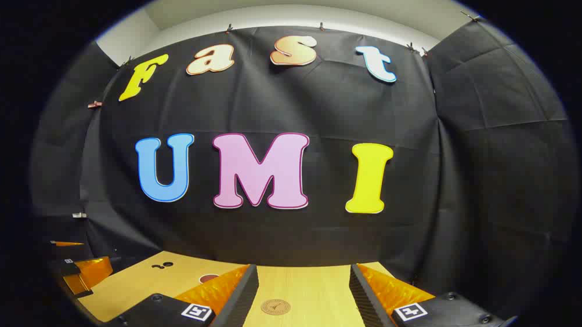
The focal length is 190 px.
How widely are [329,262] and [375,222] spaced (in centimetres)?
28.2

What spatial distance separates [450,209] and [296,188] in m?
0.674

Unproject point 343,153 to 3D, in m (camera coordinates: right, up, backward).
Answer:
(0.198, 0.044, -0.686)

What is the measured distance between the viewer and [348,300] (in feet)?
1.354

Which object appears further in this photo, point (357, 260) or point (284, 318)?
point (357, 260)

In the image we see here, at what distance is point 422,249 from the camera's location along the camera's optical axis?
24.50 inches

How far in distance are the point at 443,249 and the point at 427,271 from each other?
147mm

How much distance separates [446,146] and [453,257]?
568 mm

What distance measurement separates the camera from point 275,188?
2.213 ft

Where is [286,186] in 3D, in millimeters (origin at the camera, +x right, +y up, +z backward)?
(-15, -94, -677)

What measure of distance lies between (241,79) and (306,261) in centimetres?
91.1

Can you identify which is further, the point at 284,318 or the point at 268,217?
the point at 268,217

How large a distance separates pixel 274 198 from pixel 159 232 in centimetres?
61.4

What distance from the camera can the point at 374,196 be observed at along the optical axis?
0.677 metres

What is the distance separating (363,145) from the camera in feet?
2.239

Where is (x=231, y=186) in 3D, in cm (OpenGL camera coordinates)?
(-22.3, -9.2, -66.7)

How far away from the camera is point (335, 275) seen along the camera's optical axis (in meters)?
0.601

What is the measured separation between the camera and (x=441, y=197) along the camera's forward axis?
618 millimetres

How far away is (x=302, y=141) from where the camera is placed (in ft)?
2.246

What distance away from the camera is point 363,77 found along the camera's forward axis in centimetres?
70.6
